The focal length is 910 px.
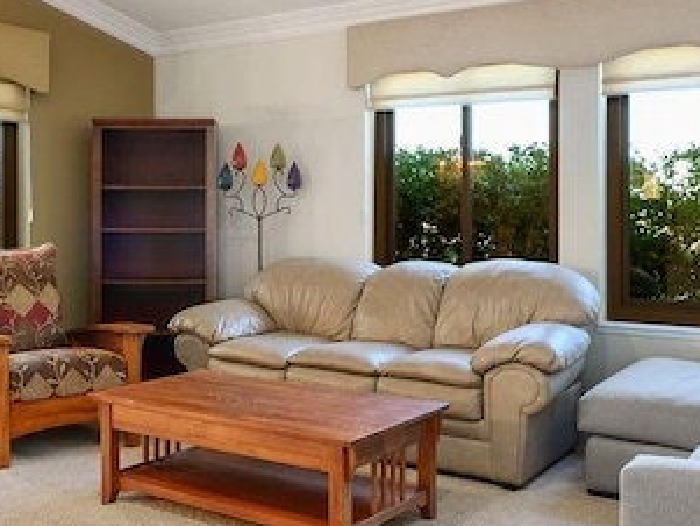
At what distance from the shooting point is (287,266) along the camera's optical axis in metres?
5.51

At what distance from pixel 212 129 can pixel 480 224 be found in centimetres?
176

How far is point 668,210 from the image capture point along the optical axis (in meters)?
4.83

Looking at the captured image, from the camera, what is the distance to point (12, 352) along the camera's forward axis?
4.72 metres

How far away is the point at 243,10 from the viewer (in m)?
5.72

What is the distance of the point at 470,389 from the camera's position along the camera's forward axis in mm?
4134

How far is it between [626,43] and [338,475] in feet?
9.18

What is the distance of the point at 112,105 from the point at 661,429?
13.2 ft

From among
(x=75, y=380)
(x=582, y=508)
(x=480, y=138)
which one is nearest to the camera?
(x=582, y=508)

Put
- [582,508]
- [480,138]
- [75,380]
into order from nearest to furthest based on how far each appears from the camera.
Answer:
1. [582,508]
2. [75,380]
3. [480,138]

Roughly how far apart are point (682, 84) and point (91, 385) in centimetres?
334

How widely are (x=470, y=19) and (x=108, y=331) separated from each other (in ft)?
8.72

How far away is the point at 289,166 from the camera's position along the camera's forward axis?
586 centimetres

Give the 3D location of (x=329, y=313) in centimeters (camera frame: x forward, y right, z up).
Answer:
(524, -13, -28)

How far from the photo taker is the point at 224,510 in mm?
3415

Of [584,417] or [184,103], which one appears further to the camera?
[184,103]

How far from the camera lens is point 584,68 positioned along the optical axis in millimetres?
4828

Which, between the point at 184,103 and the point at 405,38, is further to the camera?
the point at 184,103

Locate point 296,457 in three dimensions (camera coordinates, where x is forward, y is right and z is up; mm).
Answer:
(3261, -195, -686)

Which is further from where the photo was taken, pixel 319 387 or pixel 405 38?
pixel 405 38

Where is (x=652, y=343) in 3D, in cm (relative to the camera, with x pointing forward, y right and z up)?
(479, 153, -40)

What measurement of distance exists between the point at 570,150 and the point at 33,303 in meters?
3.03

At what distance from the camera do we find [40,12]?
5.48 meters
